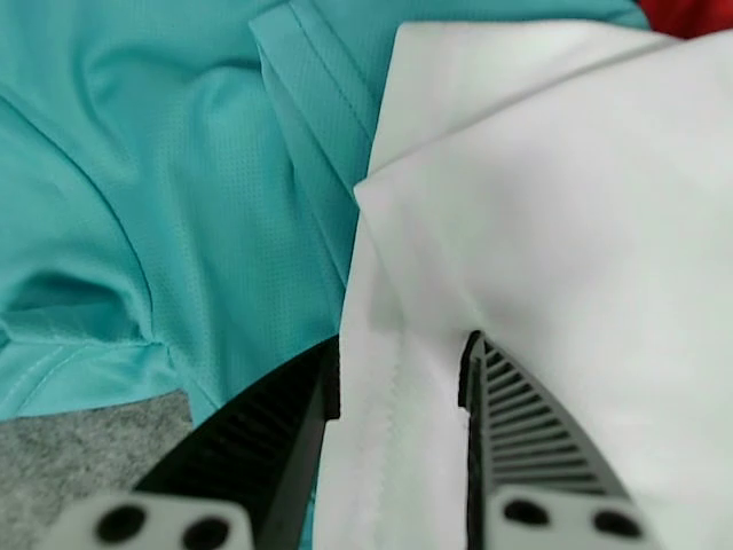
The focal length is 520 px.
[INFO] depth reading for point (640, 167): 5.4 in
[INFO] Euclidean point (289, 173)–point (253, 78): 1.2 in
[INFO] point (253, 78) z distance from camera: 6.5 in
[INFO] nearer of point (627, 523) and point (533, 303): point (627, 523)
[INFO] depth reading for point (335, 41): 6.4 in
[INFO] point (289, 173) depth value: 6.6 in
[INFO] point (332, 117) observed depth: 6.4 in
